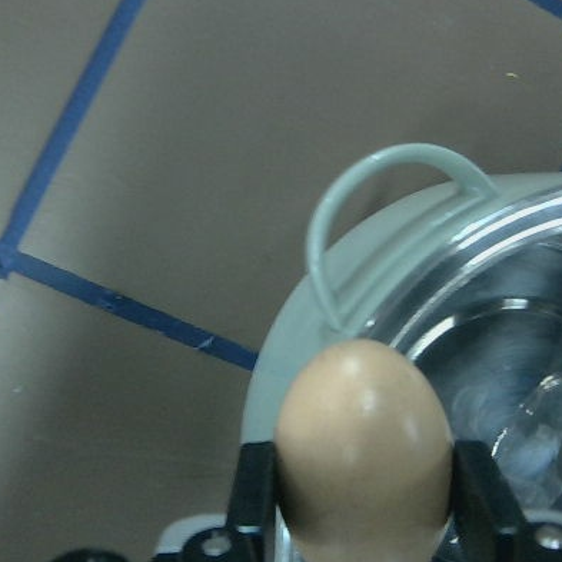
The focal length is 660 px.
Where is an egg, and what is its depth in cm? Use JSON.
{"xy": [365, 452], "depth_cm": 14.3}
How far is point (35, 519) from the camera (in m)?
0.31
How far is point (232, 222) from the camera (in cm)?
32.2
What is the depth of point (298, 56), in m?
0.33
